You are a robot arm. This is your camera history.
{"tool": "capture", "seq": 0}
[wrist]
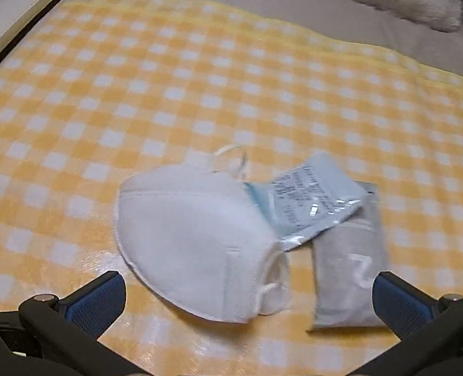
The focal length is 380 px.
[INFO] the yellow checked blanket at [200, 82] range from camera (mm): 391
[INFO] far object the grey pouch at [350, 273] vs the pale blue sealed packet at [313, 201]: pale blue sealed packet
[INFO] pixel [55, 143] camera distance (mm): 305
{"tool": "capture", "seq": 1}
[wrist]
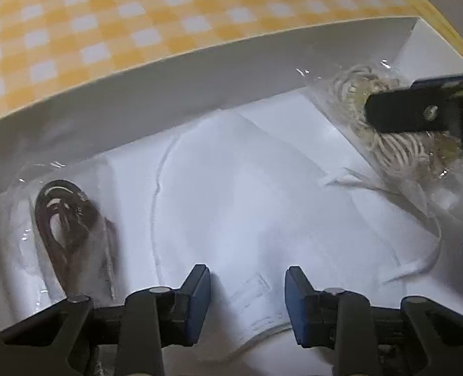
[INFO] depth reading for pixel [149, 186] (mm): 191
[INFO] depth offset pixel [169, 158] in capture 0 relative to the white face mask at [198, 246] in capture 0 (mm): 85
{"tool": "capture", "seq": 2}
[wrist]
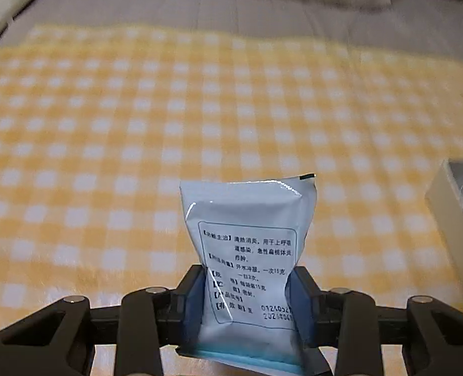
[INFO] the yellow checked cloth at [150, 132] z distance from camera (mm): 382
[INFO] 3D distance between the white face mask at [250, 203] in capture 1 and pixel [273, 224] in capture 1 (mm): 16
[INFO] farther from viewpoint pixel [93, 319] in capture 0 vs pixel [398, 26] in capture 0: pixel [398, 26] in capture 0
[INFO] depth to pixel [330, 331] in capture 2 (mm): 94
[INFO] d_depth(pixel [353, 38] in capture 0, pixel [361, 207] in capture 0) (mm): 219
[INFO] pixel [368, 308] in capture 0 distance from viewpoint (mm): 243
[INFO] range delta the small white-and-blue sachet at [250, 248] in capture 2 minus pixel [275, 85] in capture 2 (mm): -327
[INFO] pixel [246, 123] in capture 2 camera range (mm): 411
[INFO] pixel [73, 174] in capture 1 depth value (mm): 186
